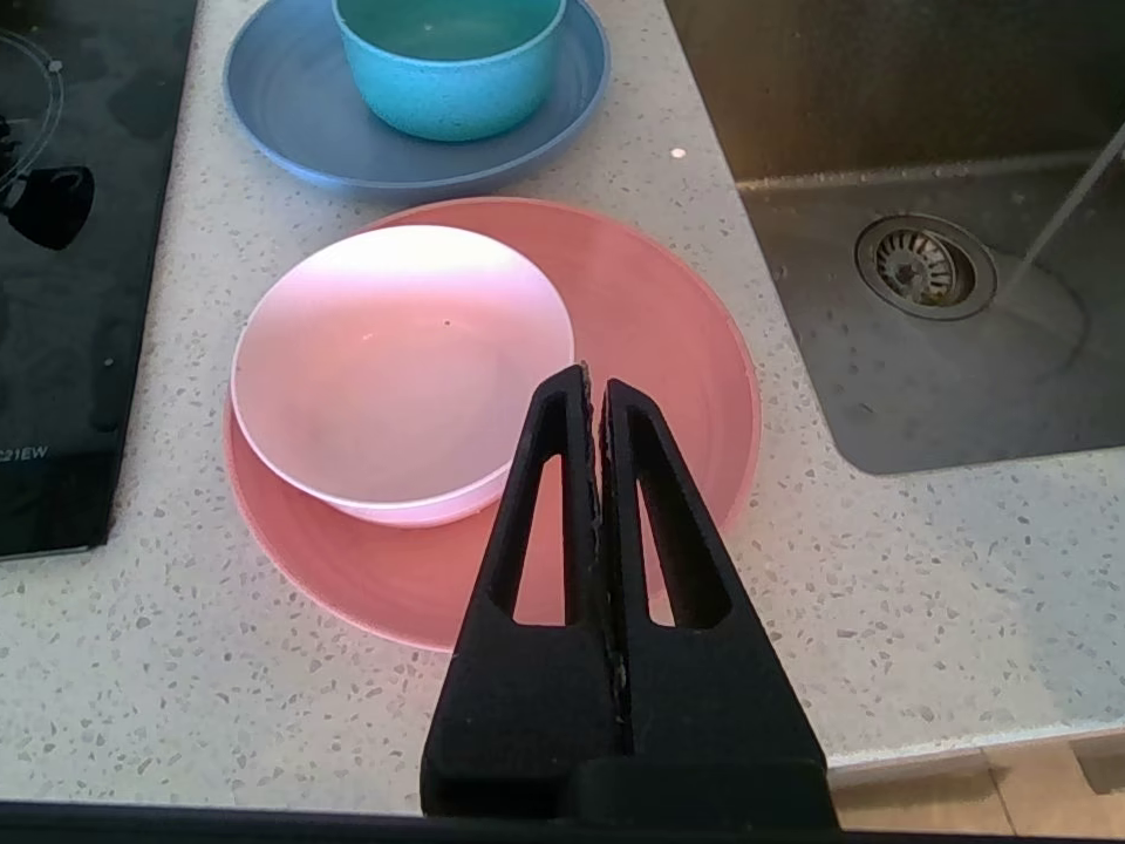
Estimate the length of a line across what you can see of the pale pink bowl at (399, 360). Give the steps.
True size ~ 12.1 cm
Endpoints: (324, 500), (469, 232)
Size in the image = sqrt((469 - 324)**2 + (500 - 232)**2) = 305 px
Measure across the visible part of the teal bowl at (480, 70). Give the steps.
True size ~ 10.1 cm
Endpoints: (352, 70), (554, 70)
Size in the image = 554 - 352 = 202 px
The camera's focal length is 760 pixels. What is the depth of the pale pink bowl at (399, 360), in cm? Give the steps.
Distance = focal length * true size / size in the image = 760 * 12.1 / 305 = 30.2 cm
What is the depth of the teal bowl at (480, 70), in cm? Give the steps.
Distance = focal length * true size / size in the image = 760 * 10.1 / 202 = 38.0 cm
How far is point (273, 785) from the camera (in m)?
0.26
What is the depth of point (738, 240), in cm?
37.5
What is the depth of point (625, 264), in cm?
33.8
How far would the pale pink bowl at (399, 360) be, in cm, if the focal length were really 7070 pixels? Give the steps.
Distance = focal length * true size / size in the image = 7070 * 12.1 / 305 = 280.5 cm
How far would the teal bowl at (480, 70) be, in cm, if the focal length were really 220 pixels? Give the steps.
Distance = focal length * true size / size in the image = 220 * 10.1 / 202 = 11.0 cm
